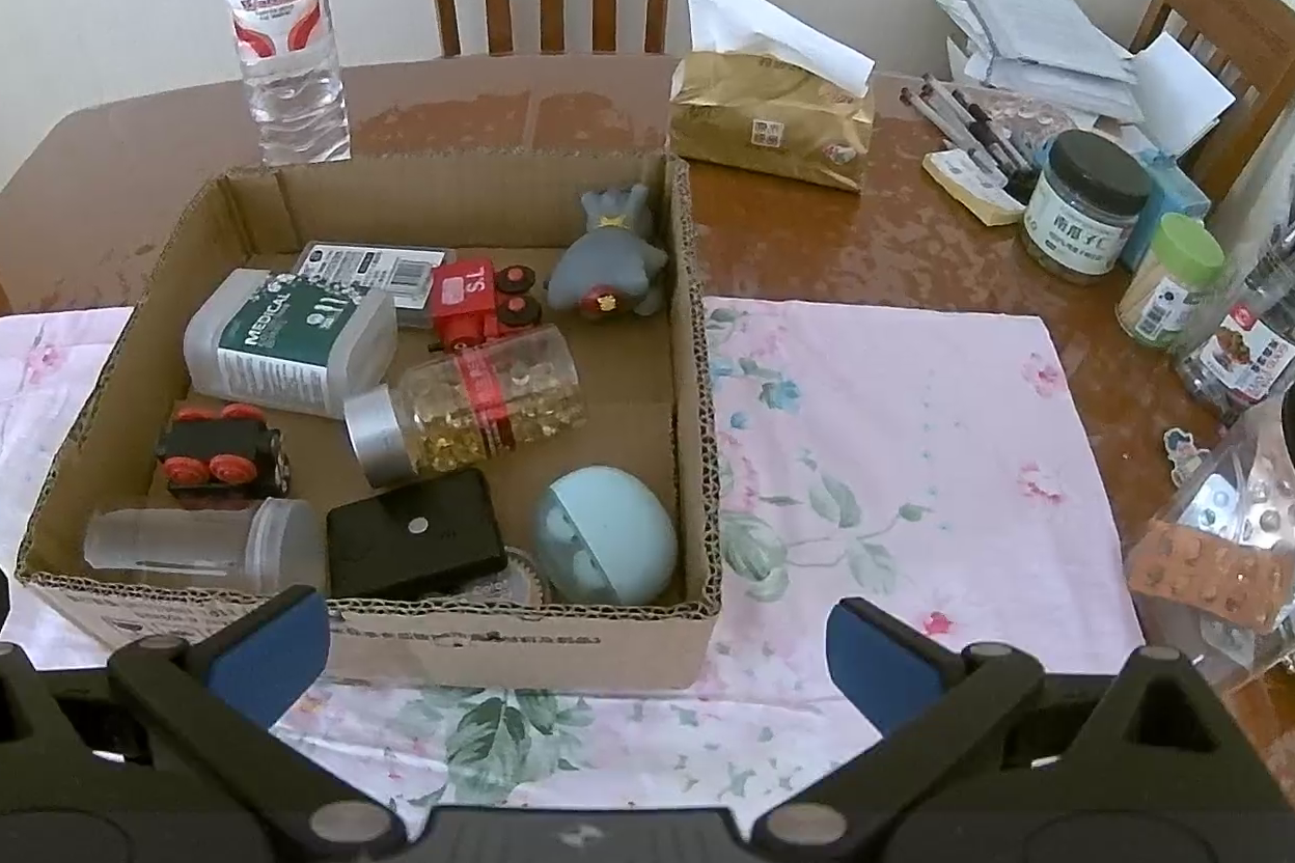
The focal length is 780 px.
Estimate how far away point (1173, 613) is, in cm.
26.9
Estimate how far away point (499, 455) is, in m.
0.329
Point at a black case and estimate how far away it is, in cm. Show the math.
Pixel: (413, 541)
Opposite edges: (327, 562), (497, 520)
Span in pixels = √((497 − 327)² + (562 − 520)²) = 175 px
True span ≈ 6.8 cm
Distance from the camera = focal length × true span / span in pixels = 780 × 6.8 / 175 = 30.3 cm
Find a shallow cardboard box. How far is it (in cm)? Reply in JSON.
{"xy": [494, 642], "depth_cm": 23.6}
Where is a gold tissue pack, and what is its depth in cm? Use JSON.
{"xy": [767, 122], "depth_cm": 44.8}
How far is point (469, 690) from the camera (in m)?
0.285
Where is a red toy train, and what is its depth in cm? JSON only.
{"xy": [477, 300], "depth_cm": 35.1}
